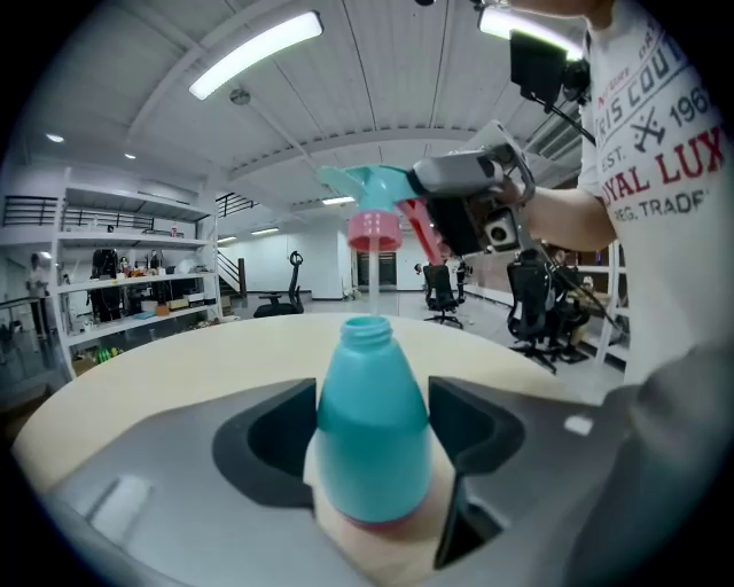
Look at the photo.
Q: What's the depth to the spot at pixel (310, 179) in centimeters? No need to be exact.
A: 301
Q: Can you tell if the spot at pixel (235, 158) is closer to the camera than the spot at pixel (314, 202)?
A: Yes.
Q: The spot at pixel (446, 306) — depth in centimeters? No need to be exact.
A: 252
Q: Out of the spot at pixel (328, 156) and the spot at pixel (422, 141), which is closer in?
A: spot at pixel (422, 141)
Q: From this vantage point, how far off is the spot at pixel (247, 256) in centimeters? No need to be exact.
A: 519
